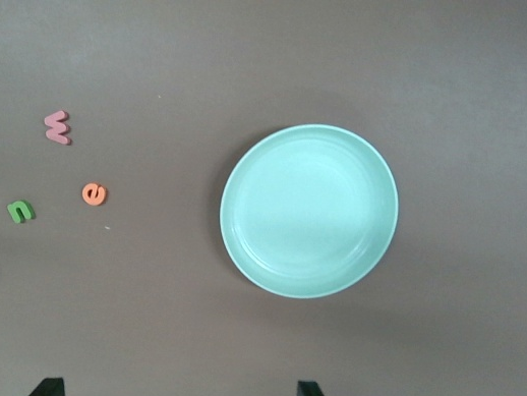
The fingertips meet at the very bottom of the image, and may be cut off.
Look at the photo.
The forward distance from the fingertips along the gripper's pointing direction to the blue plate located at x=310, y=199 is 11.8 in.
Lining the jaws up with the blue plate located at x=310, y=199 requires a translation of 5.1 in right and 3.1 in up.
